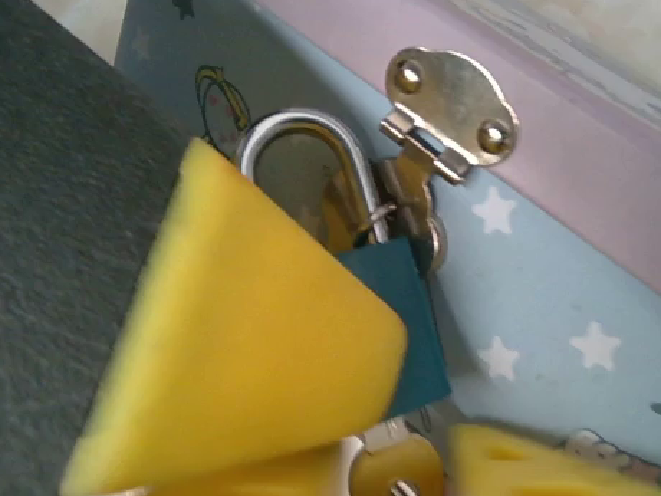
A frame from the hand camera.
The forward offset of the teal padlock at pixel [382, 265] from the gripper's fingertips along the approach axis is 5 mm.
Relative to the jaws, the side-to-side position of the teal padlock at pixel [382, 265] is 3 mm left.
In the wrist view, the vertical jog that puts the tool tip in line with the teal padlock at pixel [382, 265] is 32 mm up.
